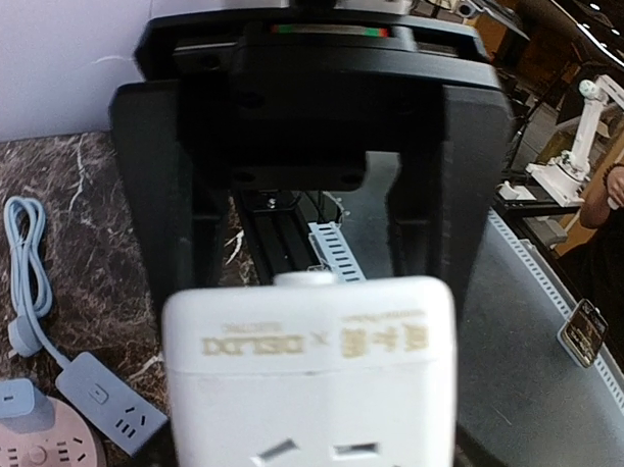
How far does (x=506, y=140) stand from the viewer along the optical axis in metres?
0.073

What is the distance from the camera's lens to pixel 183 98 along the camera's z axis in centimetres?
7.7

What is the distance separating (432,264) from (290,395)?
4.4cm

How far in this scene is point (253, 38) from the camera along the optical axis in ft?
0.254

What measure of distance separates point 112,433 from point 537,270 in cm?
65.2

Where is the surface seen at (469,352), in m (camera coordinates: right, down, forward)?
(0.189, 0.142, 0.375)

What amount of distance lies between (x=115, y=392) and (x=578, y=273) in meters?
0.875

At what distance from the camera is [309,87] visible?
7.9cm

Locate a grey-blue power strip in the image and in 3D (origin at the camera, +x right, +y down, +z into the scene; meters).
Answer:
(109, 399), at (-0.157, 0.129, 0.220)

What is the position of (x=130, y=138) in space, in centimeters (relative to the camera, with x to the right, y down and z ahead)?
(-4.3, -2.3, 7.4)

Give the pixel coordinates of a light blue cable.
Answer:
[28, 251]

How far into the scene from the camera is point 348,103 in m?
0.084

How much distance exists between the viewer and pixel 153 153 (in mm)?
74

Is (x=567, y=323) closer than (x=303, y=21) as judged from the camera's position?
No

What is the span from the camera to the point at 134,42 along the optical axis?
1.613 ft

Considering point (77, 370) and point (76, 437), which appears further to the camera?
point (77, 370)

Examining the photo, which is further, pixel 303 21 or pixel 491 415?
pixel 491 415

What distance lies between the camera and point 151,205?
0.075 m

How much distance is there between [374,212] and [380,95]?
448 mm
